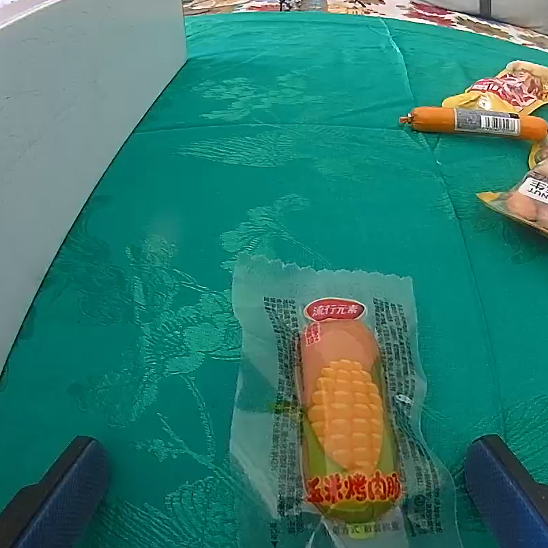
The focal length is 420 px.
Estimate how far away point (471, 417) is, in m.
0.118
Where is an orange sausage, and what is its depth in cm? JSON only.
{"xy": [428, 119], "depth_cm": 22.0}
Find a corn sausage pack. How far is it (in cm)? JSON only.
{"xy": [344, 486], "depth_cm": 9.3}
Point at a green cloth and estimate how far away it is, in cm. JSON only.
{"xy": [276, 147], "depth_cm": 21.3}
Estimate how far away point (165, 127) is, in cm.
23.5
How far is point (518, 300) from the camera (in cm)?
14.6
